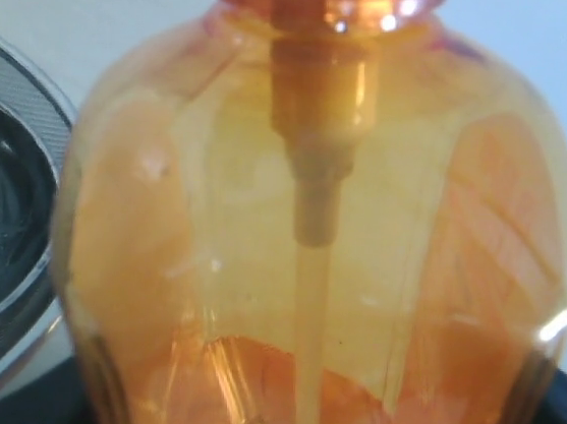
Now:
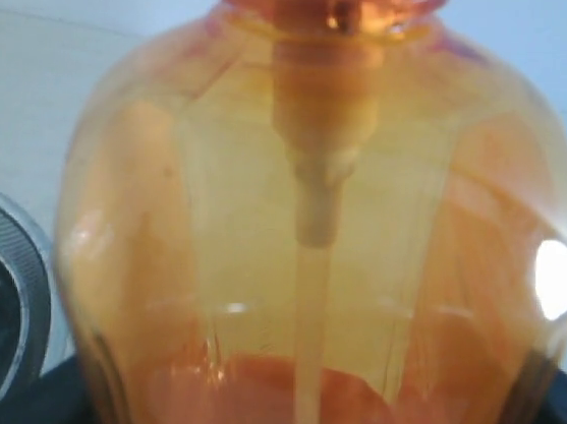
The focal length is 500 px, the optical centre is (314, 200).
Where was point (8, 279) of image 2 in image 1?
[48, 179]
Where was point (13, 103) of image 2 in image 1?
[76, 4]
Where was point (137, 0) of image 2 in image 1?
out of view
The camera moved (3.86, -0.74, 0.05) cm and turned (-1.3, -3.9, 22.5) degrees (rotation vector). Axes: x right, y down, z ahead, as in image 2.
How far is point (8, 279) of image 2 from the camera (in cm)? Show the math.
Same point in image 1: (48, 179)
Lens distortion: small
Corrected for the turn = (48, 179) rotated by (1.3, 3.9, -22.5) degrees = (99, 262)
Disparity in x = 99 - 8 = 91 px
Pixels from centre = 99 - 314 = -215 px
Depth = (focal length * move right - pixels from centre * move ahead) / disparity = (500 * 3.86 - (-215) * 0.05) / 91 = (1930 - (-10.75)) / 91 = 1940.75 / 91 = 21.3 cm
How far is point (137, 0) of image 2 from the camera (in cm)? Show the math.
Same point in image 1: out of view, so can't triangulate
Estimated depth ~ 53.4 cm
